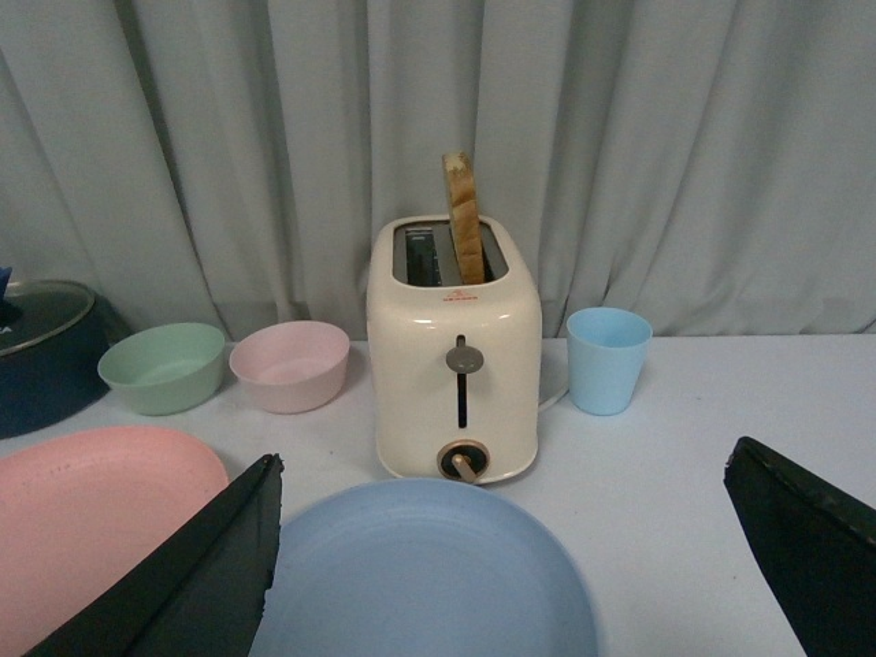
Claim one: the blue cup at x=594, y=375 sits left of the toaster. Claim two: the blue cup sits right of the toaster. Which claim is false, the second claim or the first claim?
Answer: The first claim
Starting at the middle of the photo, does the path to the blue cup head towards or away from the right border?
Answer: Towards
